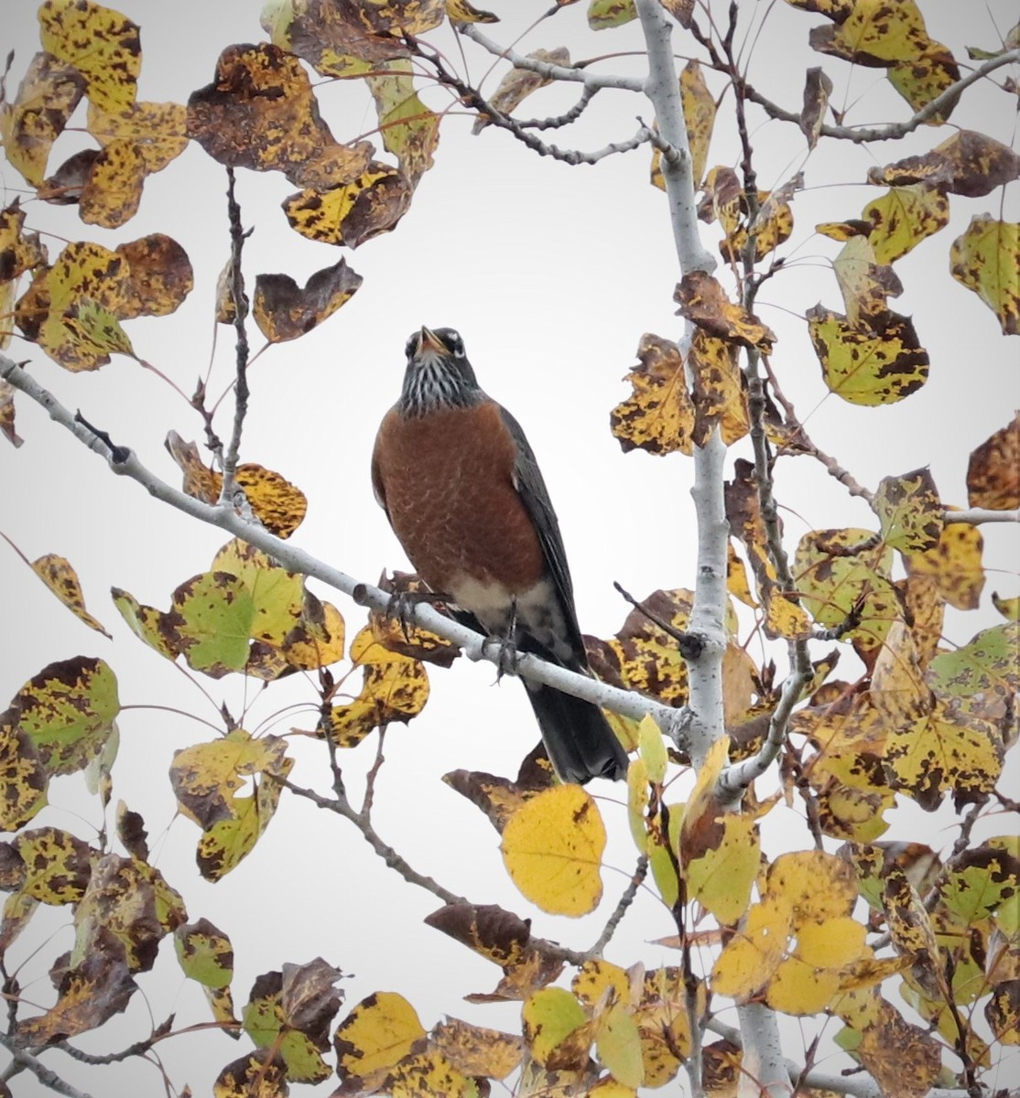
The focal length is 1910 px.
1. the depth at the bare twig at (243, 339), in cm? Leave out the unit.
91.8
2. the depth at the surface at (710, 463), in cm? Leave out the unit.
98.7
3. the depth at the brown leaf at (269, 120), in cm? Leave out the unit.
85.4
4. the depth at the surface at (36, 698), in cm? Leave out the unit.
90.2
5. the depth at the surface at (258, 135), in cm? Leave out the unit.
85.1
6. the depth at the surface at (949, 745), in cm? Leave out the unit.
79.7
